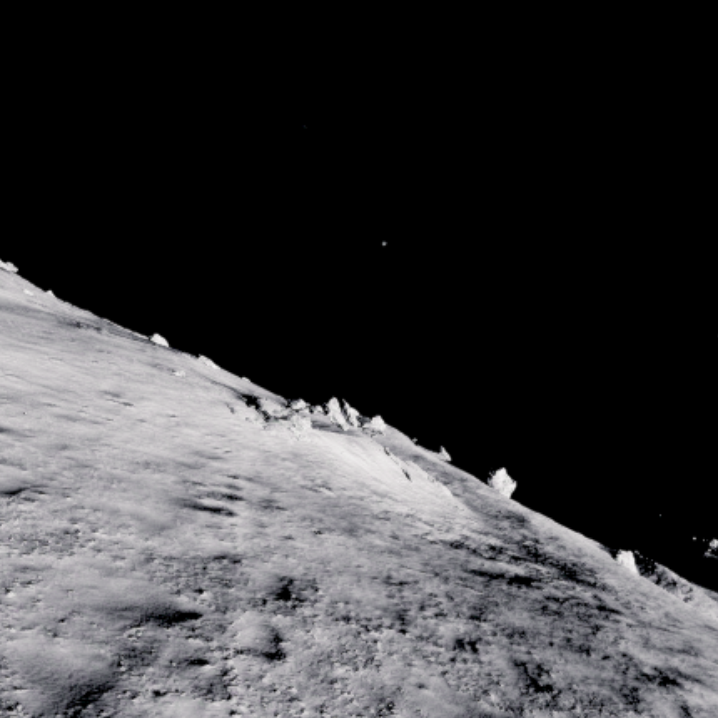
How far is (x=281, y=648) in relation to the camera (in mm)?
6370

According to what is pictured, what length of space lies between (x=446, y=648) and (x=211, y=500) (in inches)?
198

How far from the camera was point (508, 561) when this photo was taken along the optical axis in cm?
1908

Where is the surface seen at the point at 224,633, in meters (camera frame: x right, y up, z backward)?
(-1.56, -3.13, -6.12)

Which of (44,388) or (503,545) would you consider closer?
(44,388)

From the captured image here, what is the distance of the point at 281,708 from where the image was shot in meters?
5.26

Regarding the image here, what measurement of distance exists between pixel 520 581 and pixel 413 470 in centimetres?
1085

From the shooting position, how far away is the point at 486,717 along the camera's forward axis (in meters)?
7.02

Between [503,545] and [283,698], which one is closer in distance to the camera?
[283,698]

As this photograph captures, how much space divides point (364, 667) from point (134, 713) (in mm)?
3316

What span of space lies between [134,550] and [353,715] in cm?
347

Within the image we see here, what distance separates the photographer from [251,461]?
50.0 feet

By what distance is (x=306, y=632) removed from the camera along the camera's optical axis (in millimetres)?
7068

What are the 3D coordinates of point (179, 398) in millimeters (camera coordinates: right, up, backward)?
(-6066, -1351, -17376)

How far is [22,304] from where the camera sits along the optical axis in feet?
76.5

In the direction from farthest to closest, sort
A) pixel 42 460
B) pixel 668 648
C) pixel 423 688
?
pixel 668 648, pixel 42 460, pixel 423 688

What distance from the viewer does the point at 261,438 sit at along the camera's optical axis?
17660mm

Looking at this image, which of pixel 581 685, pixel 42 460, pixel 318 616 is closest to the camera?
pixel 318 616

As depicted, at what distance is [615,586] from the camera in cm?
2315

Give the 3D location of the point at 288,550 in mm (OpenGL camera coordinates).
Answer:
(-1361, -3515, -9905)

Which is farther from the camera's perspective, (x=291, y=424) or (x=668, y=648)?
(x=291, y=424)

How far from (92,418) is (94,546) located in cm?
636

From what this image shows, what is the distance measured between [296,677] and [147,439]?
8.26 metres
